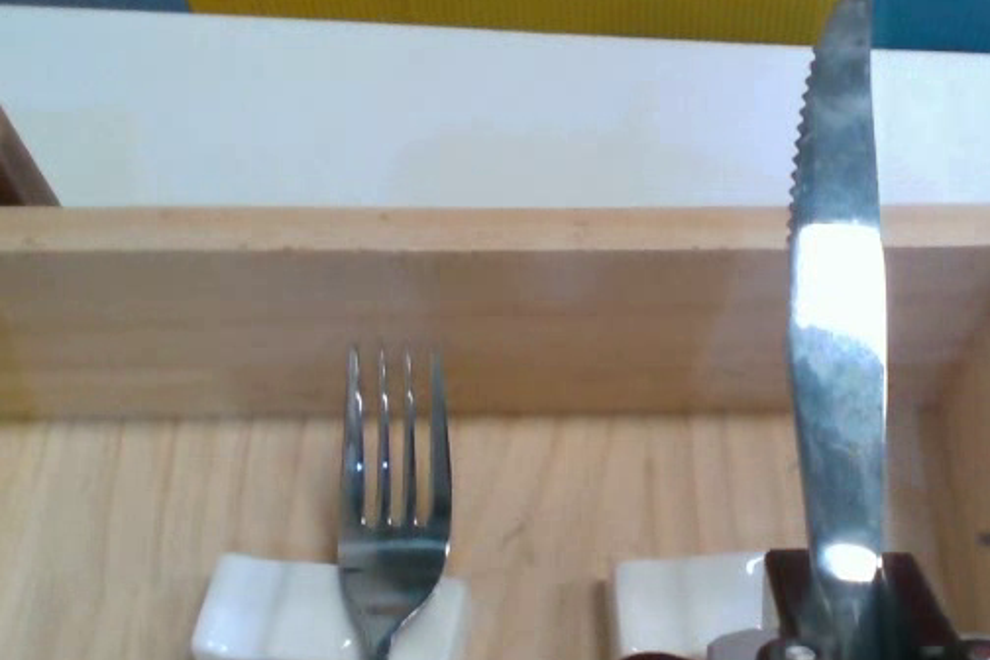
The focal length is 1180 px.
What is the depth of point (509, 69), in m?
0.511
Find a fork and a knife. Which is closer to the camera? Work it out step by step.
Fork: at (389, 558), depth: about 34.3 cm
Knife: at (835, 219), depth: about 18.2 cm
Compare the depths: 18.2 < 34.3
Closer: knife
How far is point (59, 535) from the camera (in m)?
0.373
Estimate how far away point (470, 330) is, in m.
0.356
